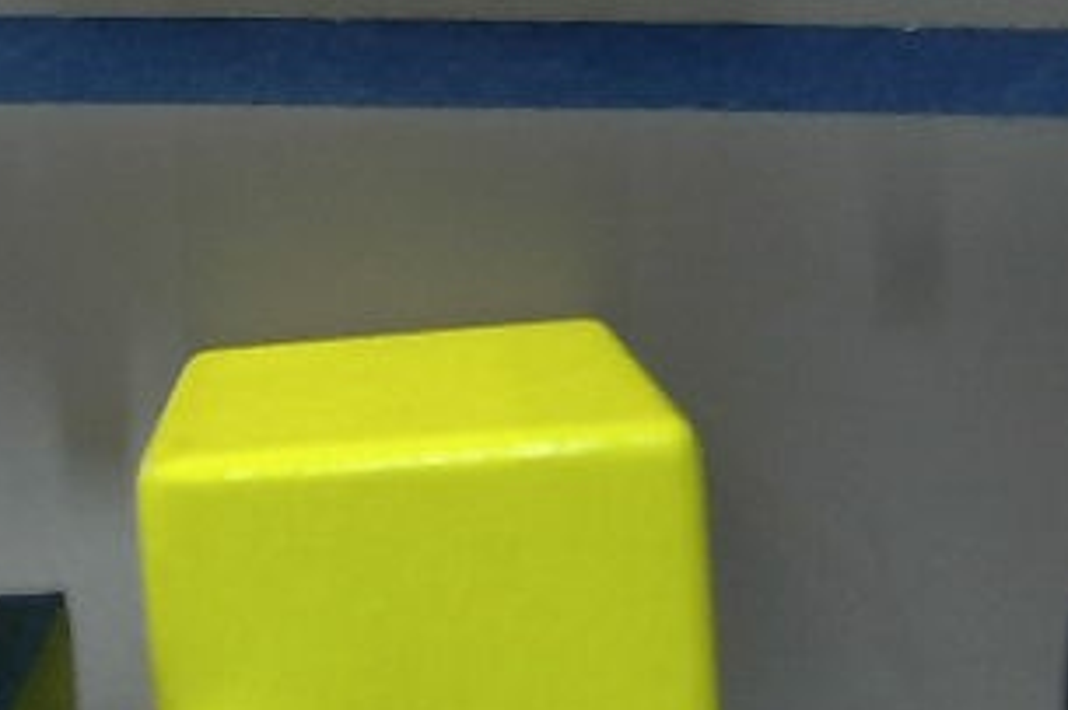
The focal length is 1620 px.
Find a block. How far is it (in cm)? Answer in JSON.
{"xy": [428, 564], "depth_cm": 13.9}
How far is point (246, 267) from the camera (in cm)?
18.3
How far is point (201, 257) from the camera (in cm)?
18.3
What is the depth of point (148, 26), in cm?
18.1
